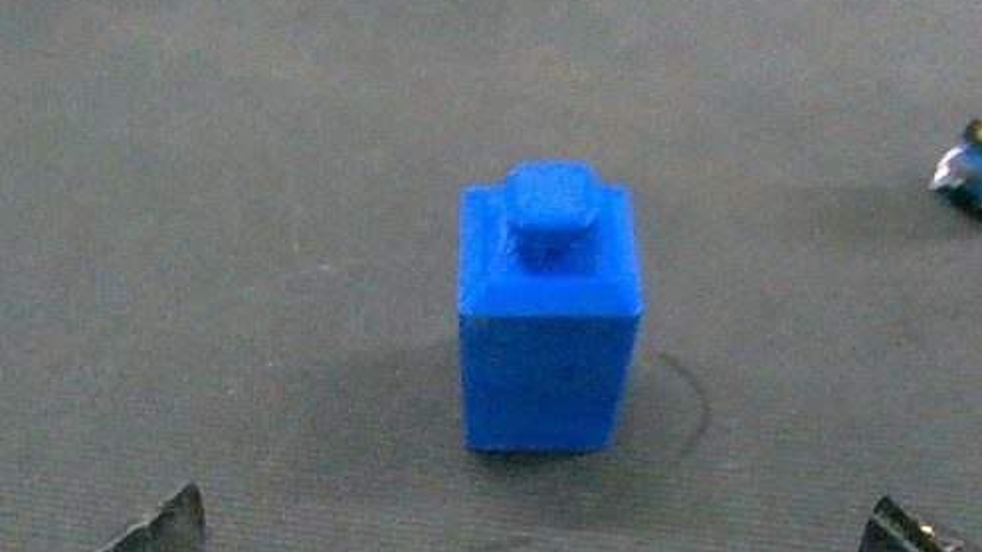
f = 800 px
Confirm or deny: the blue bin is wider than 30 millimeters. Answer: Yes
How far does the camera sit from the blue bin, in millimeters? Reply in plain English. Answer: I'd estimate 199 millimeters.
